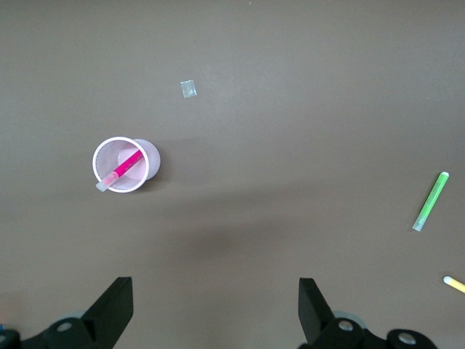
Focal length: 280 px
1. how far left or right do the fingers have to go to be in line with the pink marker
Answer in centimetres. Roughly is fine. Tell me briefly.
It comes to 20 cm to the left.
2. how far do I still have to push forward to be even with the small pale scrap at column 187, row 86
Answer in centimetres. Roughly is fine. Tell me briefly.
That'd be 38 cm.
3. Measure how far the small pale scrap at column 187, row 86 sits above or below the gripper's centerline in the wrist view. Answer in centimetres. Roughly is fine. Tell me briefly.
The small pale scrap at column 187, row 86 is 20 cm up.
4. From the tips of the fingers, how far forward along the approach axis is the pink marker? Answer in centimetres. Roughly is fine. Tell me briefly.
Something like 29 cm.
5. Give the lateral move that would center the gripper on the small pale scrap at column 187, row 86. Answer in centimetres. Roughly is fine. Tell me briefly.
Roughly 8 cm to the left.
